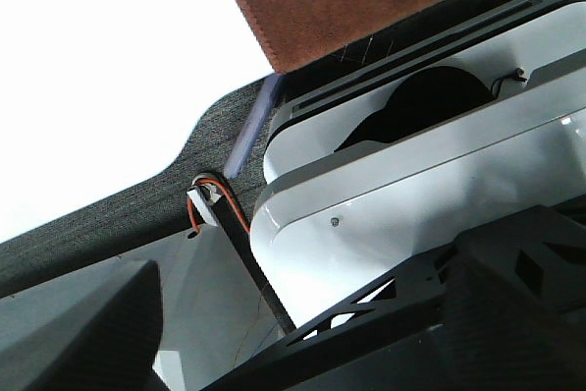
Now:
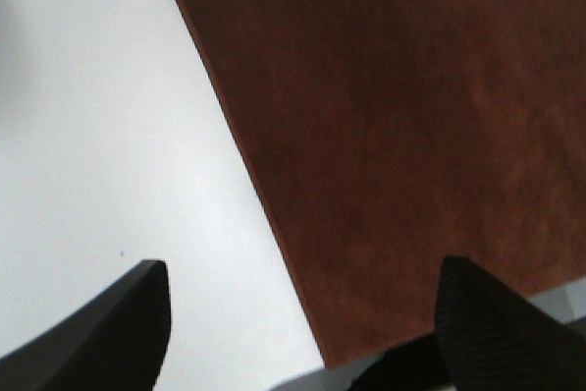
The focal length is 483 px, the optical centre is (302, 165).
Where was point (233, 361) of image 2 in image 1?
[156, 49]
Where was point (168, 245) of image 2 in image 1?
out of view
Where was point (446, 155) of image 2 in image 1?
out of view
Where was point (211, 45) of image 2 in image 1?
out of view
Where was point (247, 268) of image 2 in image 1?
out of view
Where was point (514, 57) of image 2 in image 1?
out of view
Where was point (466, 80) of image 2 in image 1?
out of view
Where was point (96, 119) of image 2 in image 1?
out of view
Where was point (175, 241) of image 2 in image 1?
out of view
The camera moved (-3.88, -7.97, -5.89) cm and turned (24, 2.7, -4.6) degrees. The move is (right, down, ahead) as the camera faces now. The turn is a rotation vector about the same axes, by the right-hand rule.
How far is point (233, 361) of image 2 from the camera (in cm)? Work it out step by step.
In image 1: (156, 49)
Lens distortion: small
With the camera's turn undone = (156, 49) rotated by (-24, -2.7, 4.6) degrees = (135, 242)
Parallax in y = 242 - 361 = -119 px
Pixels from centre = 242 - 165 = 77 px
Depth = (focal length * move down - pixels from centre * move ahead) / parallax = (483 * (-7.97) - 77 * (-5.89)) / (-119) = (-3849.51 - (-453.53)) / (-119) = -3395.98 / (-119) = 28.5 cm
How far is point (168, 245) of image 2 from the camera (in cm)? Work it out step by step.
In image 1: out of view, so can't triangulate
Depth by eye: about 29.1 cm
